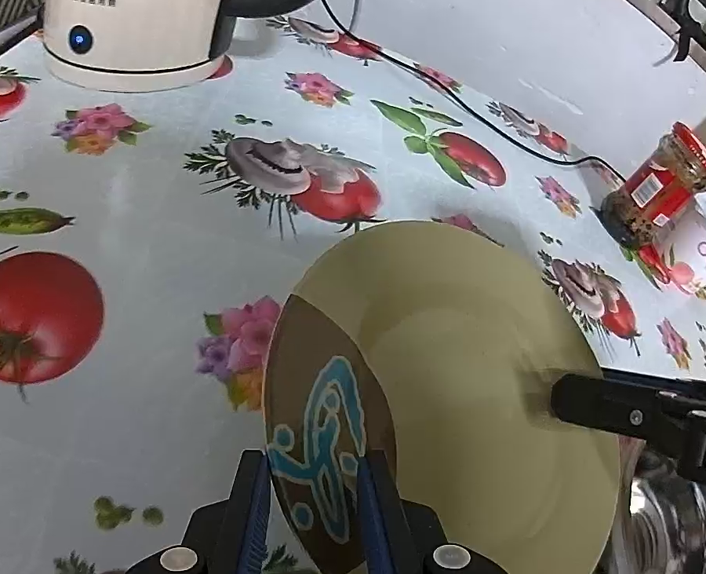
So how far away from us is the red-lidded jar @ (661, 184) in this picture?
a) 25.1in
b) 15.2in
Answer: b)
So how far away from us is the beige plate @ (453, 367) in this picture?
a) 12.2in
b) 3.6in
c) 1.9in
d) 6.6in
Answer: d)
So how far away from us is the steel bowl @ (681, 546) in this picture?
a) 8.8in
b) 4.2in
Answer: a)
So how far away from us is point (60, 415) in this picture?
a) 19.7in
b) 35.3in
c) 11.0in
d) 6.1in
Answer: d)
